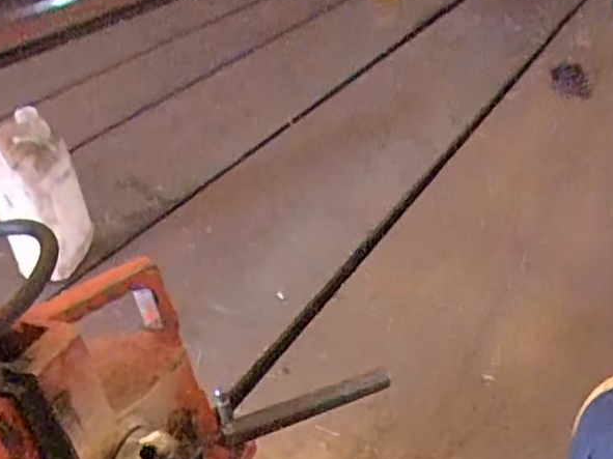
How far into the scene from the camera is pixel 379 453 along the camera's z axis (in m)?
0.893

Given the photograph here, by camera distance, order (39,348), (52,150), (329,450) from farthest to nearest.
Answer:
1. (52,150)
2. (329,450)
3. (39,348)

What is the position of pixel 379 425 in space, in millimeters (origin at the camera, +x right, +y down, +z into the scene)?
(102, 275, 926)

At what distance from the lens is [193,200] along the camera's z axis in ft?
5.040

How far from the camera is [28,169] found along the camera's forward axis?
1.156 meters

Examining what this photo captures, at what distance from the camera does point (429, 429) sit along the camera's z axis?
930 millimetres

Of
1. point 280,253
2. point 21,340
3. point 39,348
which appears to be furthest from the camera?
point 280,253

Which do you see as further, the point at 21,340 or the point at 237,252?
the point at 237,252

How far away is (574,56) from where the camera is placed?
7.527 ft

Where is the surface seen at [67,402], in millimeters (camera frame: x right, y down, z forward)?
(-152, 110, 421)

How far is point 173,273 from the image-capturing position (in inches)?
65.18

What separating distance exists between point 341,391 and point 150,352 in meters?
0.194

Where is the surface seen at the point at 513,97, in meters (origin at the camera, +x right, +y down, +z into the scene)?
(0.634, -0.403, 2.016)

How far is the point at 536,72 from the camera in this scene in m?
2.117

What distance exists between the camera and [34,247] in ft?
4.050

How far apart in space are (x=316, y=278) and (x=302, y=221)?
240mm

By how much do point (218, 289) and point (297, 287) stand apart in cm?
22.8

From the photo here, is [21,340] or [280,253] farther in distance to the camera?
[280,253]

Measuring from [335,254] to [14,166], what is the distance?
0.884 meters

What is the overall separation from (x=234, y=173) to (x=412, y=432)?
0.840 meters

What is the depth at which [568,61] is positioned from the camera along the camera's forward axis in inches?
87.58

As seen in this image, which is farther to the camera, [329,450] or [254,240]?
[254,240]

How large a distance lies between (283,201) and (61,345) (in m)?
1.195
